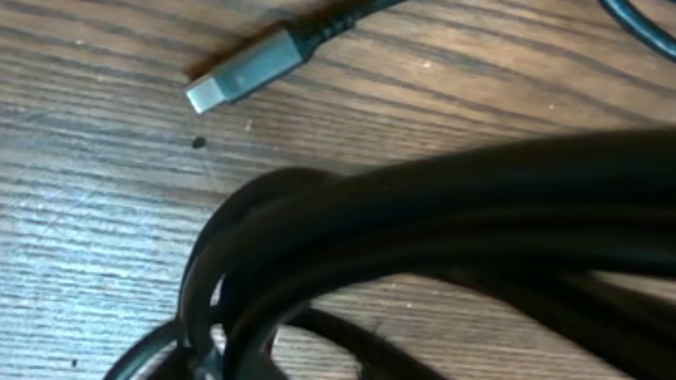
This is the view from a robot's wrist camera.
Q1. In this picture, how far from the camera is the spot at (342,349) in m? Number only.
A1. 0.190

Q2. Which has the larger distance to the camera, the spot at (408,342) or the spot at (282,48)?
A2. spot at (408,342)

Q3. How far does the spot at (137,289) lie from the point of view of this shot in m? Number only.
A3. 0.162

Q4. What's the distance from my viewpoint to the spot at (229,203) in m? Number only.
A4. 0.155

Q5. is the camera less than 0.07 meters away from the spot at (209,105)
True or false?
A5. False

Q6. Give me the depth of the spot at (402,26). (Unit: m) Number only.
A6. 0.149

